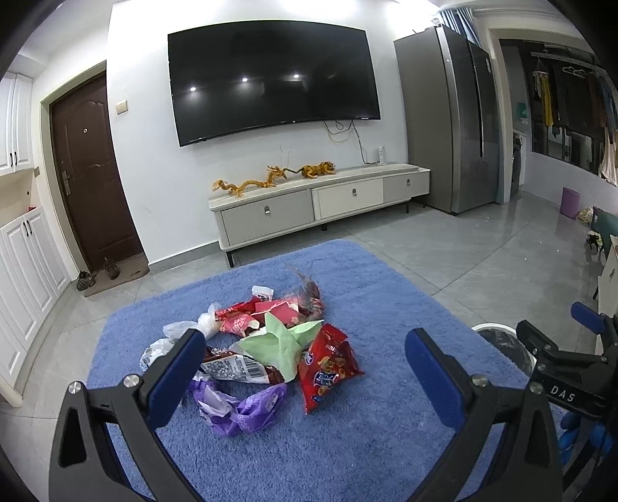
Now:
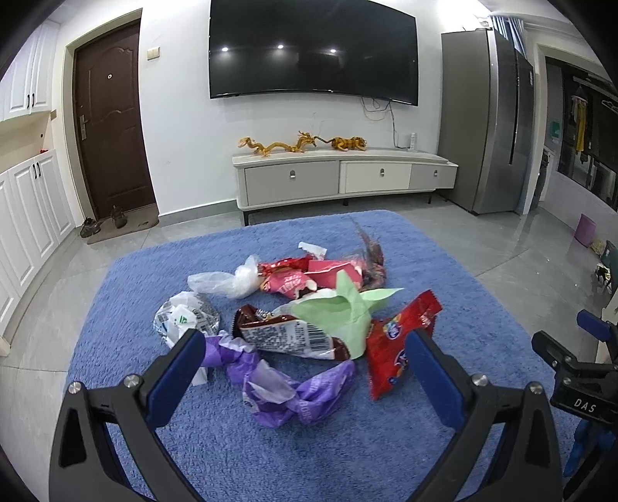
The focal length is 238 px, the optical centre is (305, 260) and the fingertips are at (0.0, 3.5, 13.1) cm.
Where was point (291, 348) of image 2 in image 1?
[236, 376]
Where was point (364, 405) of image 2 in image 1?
[298, 419]
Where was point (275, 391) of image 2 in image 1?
[218, 407]
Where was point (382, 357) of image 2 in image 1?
[305, 380]
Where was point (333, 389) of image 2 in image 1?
[262, 405]
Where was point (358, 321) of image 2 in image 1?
[286, 351]
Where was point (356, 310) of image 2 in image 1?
[283, 343]
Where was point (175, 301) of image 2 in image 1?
[154, 347]
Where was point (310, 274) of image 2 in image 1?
[255, 315]
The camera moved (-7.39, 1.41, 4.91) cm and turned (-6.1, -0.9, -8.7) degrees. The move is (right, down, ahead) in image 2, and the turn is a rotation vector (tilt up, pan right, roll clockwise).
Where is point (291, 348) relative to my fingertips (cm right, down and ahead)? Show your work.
Same point in image 1: (236, 376)
Lens distortion: too large to triangulate
Depth by eye ≈ 18.6 cm
Right of the camera ≈ -1.2 cm
Down from the camera ≈ 7.3 cm
Offset = (right, down, depth) - fingertips = (-1.2, 7.3, 18.6) - (0.0, 3.5, 13.1) = (-1.2, 3.8, 5.5) cm
If I closed now, would that point be between the fingertips? no
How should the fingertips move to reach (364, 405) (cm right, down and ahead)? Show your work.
Same point in image 1: (298, 419)
Lens distortion: too large to triangulate
Depth by eye ≈ 16.5 cm
Right of the camera ≈ 4.8 cm
Down from the camera ≈ 11.9 cm
Offset = (right, down, depth) - fingertips = (4.8, 11.9, 16.5) - (0.0, 3.5, 13.1) = (4.8, 8.4, 3.4) cm
If I closed now, would that point be between the fingertips? no
